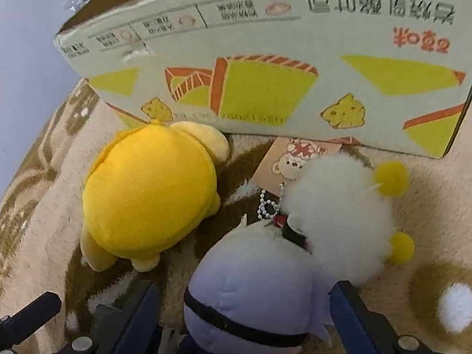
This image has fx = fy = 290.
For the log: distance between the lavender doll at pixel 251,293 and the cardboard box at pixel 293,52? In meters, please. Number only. 0.106
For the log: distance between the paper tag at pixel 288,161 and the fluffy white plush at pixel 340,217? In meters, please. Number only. 0.070
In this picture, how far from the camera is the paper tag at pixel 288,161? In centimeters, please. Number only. 17.7
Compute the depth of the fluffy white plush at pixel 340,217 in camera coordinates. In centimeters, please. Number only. 11.6
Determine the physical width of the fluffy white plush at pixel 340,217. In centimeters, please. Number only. 3.9
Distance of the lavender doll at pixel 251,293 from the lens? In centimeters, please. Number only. 11.8
